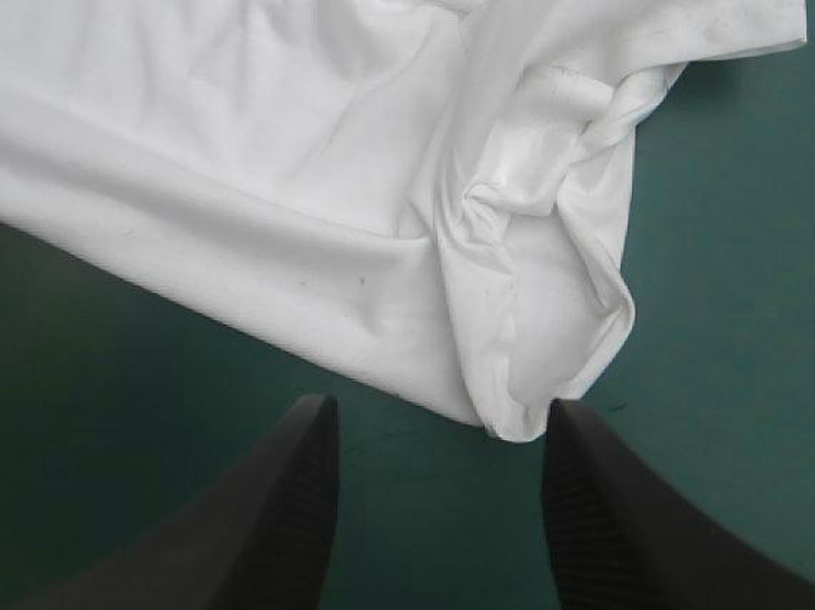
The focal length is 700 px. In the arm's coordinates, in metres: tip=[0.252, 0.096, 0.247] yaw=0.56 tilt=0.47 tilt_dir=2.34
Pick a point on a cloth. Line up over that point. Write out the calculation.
Cloth: pixel (359, 156)
Going straight down, the gripper lands at: (474, 381)
Gap right in the picture ≈ -0.050 m
Gap up in the picture ≈ 0.092 m
Picture right, in the arm's axes = (cos(yaw), sin(yaw)) = (cos(0.56), sin(0.56)) = (0.847, 0.531)
Picture up, in the arm's axes = (-sin(yaw), cos(yaw)) = (-0.531, 0.847)
Move = gap right * picture right + gap up * picture up = -0.050 * (0.847, 0.531) + 0.092 * (-0.531, 0.847) = (-0.091, 0.051) m
Goal = tip + move = (0.252, 0.096) + (-0.091, 0.051) = (0.161, 0.147) m
Length of the move = sqrt((-0.091)^2 + 0.051^2) = 0.104 m
Lined up already (within 0.02 m)? 0.104 >= 0.02, so no
